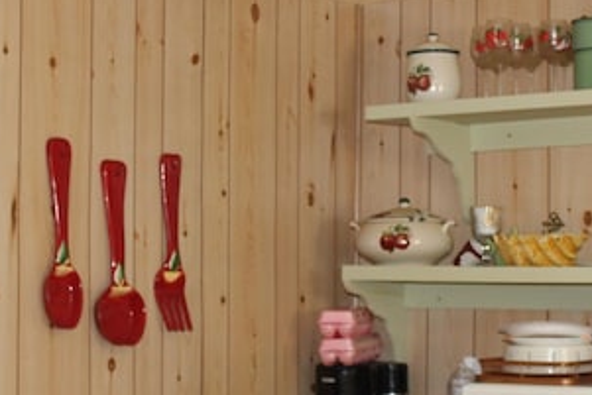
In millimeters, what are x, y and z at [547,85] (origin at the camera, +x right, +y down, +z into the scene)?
(630, -280, 3984)

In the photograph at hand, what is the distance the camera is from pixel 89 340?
11.3ft

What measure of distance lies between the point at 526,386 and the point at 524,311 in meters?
0.52

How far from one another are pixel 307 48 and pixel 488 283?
0.79m

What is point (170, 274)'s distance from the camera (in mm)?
3631

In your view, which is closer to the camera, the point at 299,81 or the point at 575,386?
the point at 575,386

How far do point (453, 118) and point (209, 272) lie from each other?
2.28 feet

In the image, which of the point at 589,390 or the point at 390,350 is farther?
the point at 390,350

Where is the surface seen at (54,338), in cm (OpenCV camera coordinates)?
(-51, 30, 337)

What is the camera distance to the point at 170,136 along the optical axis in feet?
12.1

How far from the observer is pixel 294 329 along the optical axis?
4.06m

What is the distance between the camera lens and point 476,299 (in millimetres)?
4012

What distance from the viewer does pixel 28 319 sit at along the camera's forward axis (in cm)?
332

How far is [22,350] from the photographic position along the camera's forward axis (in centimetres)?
330

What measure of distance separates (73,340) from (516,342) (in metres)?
0.97

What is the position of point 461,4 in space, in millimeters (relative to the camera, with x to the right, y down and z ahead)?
(426, -497, 4113)

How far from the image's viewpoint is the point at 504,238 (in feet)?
12.0

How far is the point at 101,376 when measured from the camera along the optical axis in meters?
3.48

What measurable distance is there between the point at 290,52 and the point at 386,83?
0.31 metres

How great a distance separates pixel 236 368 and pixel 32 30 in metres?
1.01
